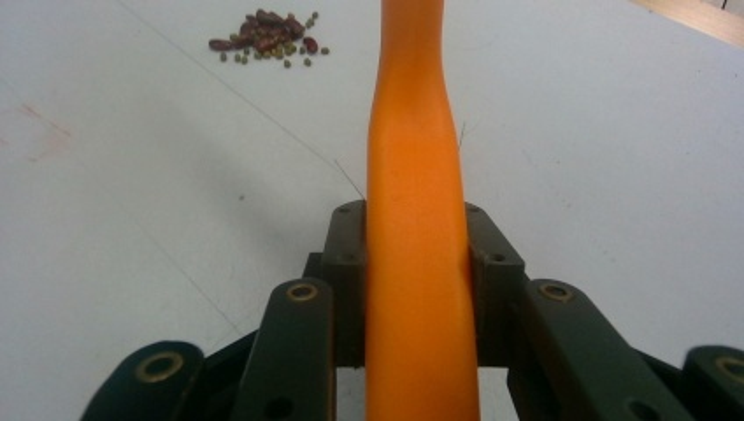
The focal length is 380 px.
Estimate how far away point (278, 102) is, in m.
0.234
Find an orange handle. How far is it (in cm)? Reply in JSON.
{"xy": [422, 363], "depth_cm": 7.3}
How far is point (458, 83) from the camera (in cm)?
25.4
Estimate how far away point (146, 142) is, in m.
0.212
